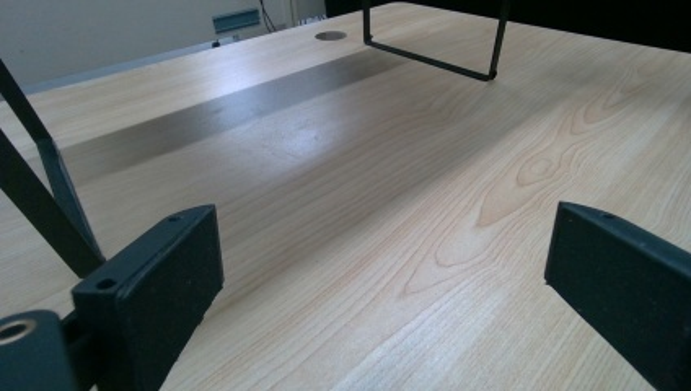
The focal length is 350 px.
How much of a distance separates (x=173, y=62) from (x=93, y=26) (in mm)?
959

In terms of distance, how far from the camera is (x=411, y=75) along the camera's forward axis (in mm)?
418

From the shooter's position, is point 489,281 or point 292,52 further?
point 292,52

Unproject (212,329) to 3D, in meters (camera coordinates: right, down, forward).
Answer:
(-0.061, 0.063, 0.163)

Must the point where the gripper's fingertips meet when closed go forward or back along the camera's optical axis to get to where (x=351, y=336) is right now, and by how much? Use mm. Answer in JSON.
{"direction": "forward", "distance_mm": 48}

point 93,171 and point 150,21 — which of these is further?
point 150,21

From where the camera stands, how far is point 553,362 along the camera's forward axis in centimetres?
14.9

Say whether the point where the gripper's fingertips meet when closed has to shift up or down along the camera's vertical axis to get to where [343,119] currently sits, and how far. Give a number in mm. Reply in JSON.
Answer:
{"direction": "up", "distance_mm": 77}

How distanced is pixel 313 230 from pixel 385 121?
156 mm

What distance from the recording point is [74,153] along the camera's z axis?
293mm

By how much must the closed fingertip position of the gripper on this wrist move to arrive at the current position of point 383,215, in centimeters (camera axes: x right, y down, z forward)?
(1.5, 0.7, 11.2)

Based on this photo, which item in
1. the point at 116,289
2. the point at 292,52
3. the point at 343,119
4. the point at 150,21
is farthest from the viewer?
the point at 150,21

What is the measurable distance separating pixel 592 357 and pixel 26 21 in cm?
150.3

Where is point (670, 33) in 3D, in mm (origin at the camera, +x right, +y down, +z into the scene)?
(519, -257, 559)

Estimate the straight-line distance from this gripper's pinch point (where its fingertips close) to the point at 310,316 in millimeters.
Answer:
81

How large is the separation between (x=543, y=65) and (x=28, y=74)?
1.436 metres

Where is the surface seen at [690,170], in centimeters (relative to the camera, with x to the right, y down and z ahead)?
(25.4, -1.8, 25.8)

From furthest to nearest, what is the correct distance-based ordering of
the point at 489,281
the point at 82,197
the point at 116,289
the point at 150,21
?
the point at 150,21 → the point at 82,197 → the point at 489,281 → the point at 116,289

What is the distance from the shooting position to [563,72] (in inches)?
16.57

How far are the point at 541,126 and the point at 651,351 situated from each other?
0.956ft

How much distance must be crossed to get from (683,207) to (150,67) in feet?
1.844

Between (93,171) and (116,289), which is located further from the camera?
(93,171)

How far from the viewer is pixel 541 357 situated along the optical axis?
150 millimetres

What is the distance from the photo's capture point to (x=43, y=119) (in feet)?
1.140

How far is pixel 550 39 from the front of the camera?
53.0 cm

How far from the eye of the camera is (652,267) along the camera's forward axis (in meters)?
0.064

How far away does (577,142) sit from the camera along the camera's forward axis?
291mm
